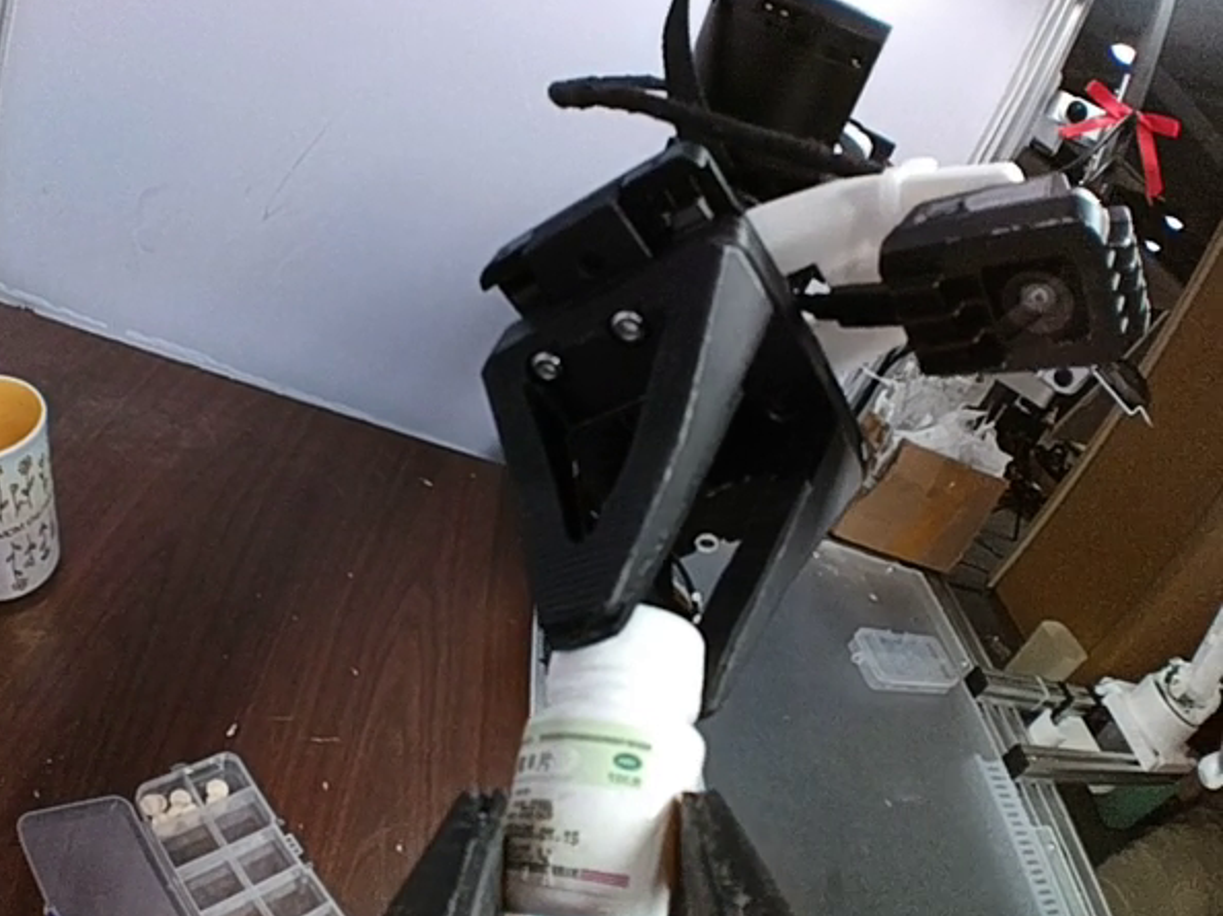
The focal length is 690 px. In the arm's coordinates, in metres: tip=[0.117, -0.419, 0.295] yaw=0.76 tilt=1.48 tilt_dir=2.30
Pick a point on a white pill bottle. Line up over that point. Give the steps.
White pill bottle: pixel (612, 752)
Where the gripper would land: (590, 825)
Error right in the image ~ -0.004 m
Error up in the image ~ 0.002 m
Image right, in the arm's axes = (cos(yaw), sin(yaw)) = (cos(0.76), sin(0.76)) = (0.725, 0.689)
Image up, in the arm's axes = (-sin(yaw), cos(yaw)) = (-0.689, 0.725)
Move = error right * image right + error up * image up = -0.004 * (0.725, 0.689) + 0.002 * (-0.689, 0.725) = (-0.004, -0.001) m
New position = tip + move = (0.117, -0.419) + (-0.004, -0.001) = (0.113, -0.420) m
Length of the move = sqrt((-0.004)**2 + (-0.001)**2) = 0.004 m
Lined up to begin with (within 0.02 m)? 0.004 < 0.02, so yes
